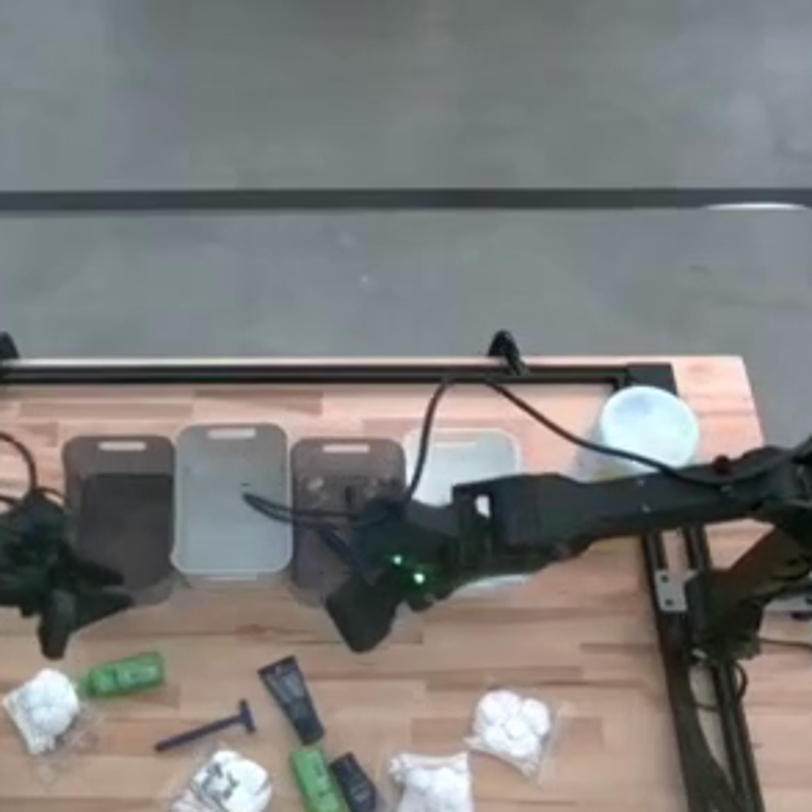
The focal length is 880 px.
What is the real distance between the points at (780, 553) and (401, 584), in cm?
33.1
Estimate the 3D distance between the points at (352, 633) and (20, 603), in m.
0.310
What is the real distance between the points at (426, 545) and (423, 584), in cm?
8.5
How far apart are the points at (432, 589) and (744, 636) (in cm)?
35.4
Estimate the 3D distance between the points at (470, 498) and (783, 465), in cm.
23.5
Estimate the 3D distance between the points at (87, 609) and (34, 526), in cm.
10.1
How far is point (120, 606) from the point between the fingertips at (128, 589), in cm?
3.2
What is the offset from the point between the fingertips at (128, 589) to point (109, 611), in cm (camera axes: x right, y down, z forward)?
-1.3, 1.8, -3.4
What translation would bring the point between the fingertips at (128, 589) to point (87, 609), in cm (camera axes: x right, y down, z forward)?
-3.1, 1.3, -4.7
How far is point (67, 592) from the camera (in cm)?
78.7
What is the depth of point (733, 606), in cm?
86.3
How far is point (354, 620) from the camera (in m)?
0.808
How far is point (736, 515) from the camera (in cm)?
66.8
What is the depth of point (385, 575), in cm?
85.9
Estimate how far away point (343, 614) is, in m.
0.809
